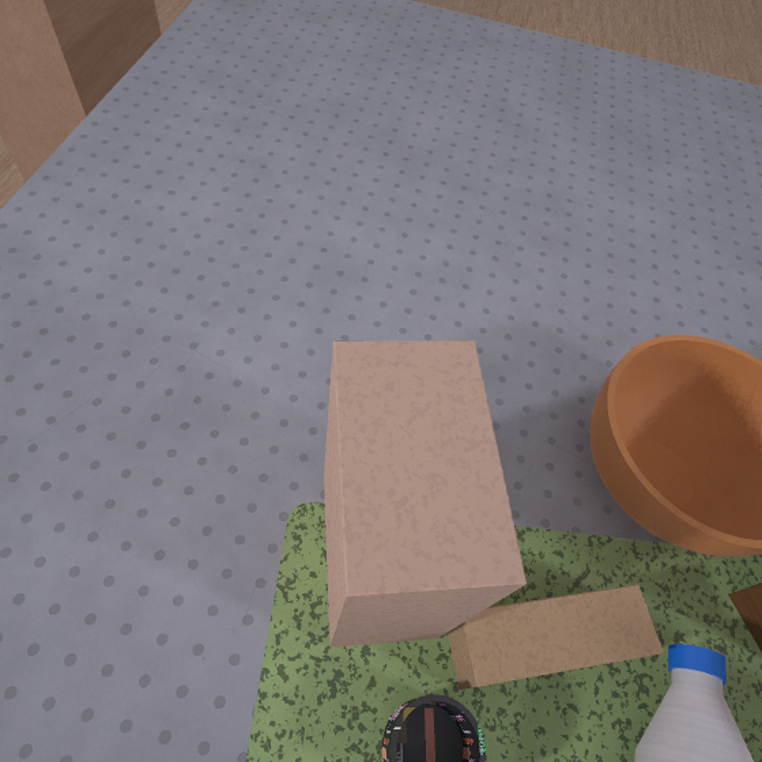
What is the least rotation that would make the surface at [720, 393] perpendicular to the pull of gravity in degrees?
69°
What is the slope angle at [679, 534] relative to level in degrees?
83°
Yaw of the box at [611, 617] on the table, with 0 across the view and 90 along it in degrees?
9°
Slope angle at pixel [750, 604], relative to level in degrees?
90°
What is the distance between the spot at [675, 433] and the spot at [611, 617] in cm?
17.7 centimeters
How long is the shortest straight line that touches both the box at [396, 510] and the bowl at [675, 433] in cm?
11.1 centimeters
